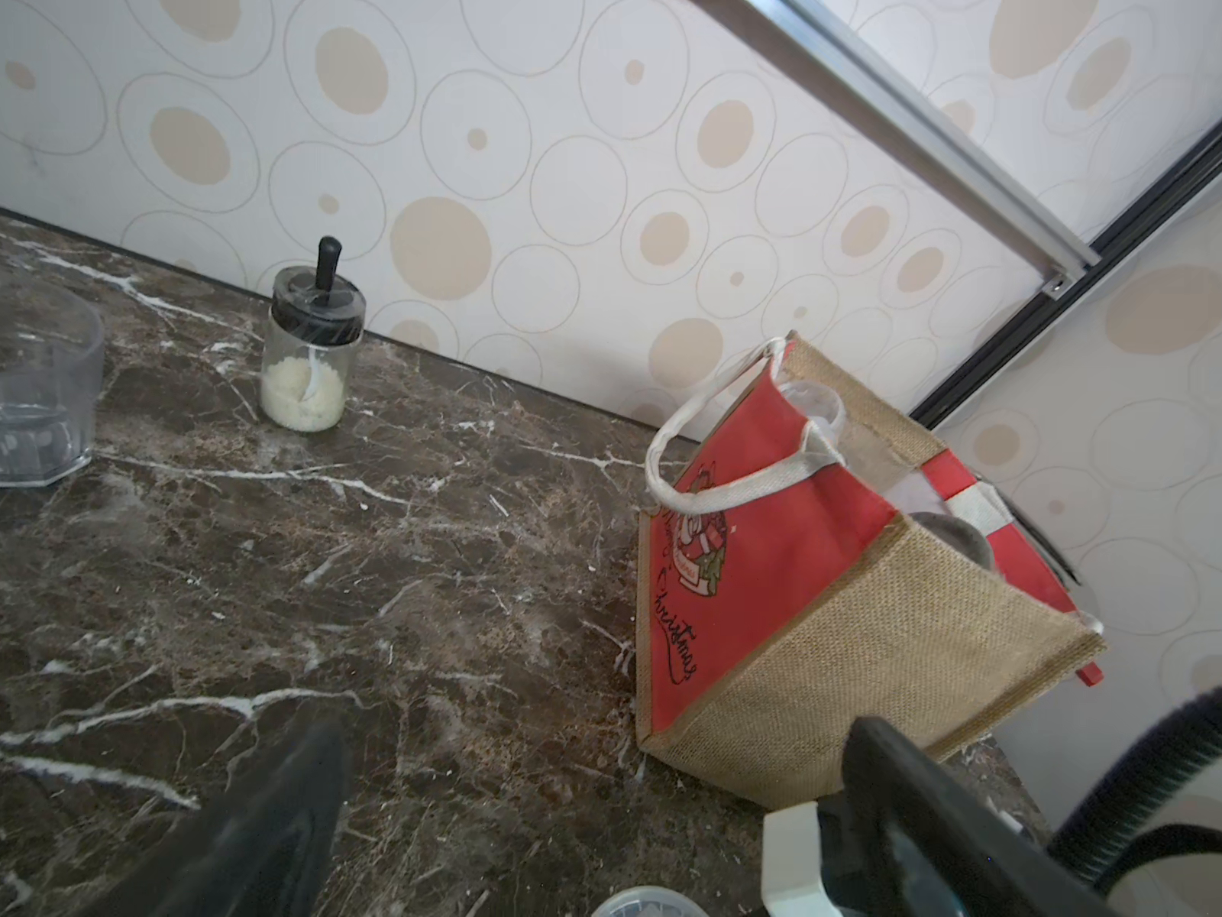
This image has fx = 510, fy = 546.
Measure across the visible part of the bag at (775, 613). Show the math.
Physical size ≈ 34.8 cm
Opposite edges: (636, 714), (970, 473)
Size in the image = √((970 − 636)² + (714 − 473)²) = 412 px
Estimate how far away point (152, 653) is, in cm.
28.3
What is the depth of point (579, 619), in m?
0.439
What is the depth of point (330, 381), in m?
0.408
